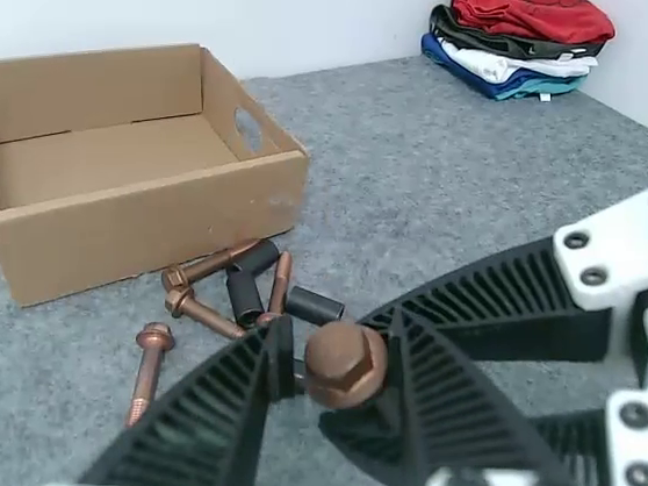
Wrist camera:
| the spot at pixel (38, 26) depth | 43.5 cm |
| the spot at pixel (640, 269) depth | 11.6 cm |
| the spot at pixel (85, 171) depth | 41.1 cm |
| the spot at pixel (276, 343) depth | 11.8 cm |
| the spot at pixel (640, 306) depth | 11.7 cm |
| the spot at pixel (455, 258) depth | 39.7 cm |
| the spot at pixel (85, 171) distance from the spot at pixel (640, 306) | 39.7 cm |
